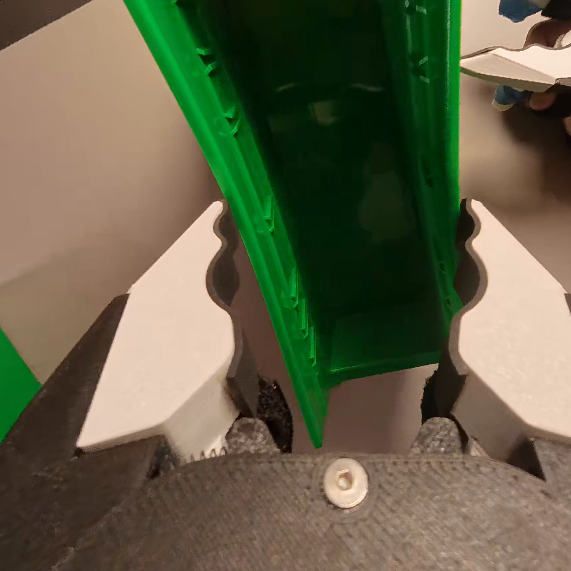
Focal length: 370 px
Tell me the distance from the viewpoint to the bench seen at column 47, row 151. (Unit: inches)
Approximately 14.0 inches.
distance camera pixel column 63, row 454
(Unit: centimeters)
Approximately 6.8 centimeters.
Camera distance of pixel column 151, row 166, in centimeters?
Approximately 35.2 centimeters.
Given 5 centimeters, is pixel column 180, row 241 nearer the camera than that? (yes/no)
No.
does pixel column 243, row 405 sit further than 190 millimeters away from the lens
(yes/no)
No.
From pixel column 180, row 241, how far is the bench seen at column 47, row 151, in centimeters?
Approximately 32.4 centimeters.
